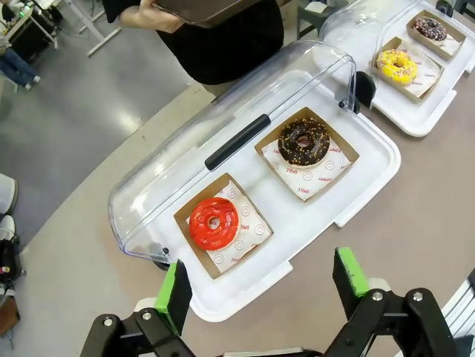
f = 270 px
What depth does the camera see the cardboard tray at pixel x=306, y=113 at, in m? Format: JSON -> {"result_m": 0.480}
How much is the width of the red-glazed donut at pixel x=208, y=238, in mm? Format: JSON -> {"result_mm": 86}
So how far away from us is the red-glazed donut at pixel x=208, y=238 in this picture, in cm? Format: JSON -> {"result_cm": 45.1}
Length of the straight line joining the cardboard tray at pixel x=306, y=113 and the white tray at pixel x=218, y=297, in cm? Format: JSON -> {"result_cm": 36.5}
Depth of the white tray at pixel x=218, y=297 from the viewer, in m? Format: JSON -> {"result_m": 0.434}
